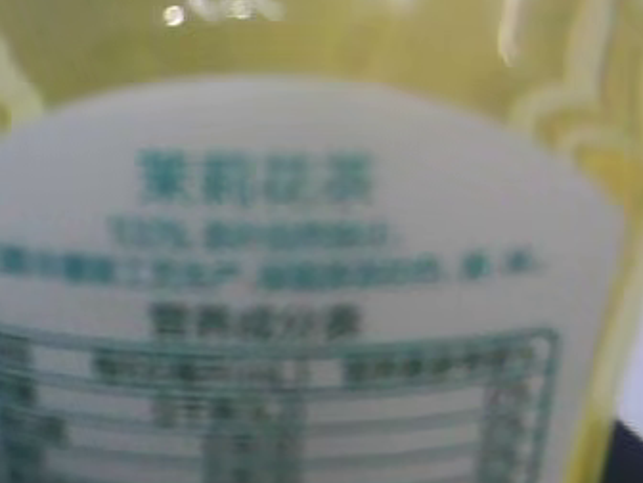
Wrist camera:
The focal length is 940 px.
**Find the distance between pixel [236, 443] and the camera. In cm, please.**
Around 6.1 centimetres

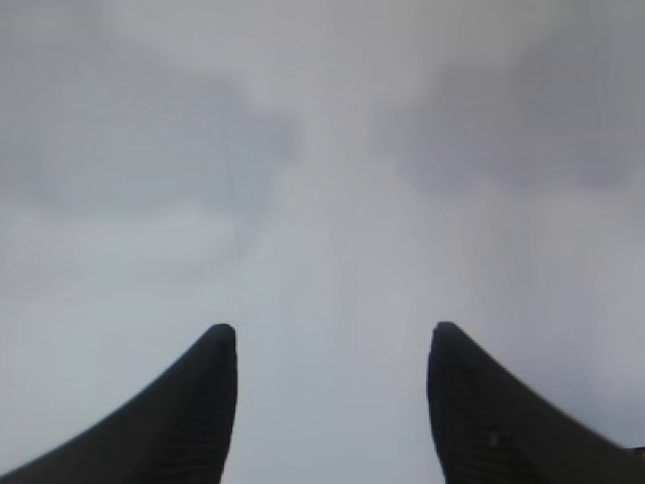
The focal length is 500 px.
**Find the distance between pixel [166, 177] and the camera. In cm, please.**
Around 23.9 centimetres

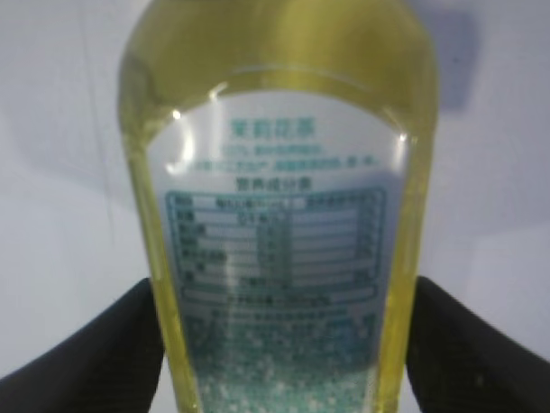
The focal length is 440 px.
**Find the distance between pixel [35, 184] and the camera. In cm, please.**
Around 14.4 centimetres

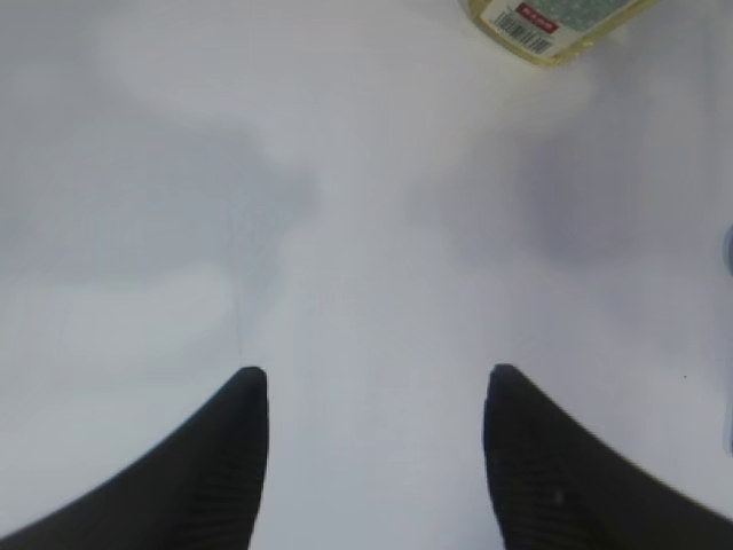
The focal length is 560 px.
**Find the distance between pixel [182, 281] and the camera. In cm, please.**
Around 24.9 centimetres

